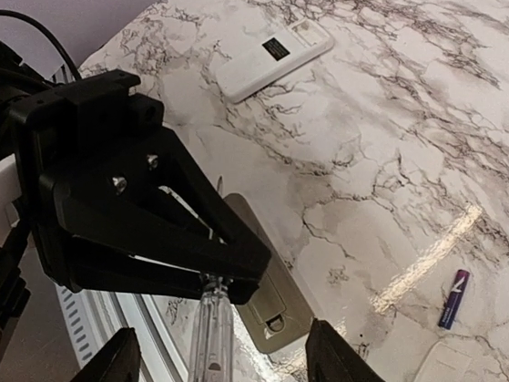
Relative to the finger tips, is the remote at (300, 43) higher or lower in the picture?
higher
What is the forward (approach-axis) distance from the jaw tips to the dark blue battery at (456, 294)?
approximately 5.1 cm
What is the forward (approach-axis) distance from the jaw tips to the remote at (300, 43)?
approximately 27.7 cm
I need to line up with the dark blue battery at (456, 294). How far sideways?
right by 16.5 cm
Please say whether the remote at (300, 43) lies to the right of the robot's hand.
yep
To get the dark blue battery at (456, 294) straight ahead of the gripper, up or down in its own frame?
down
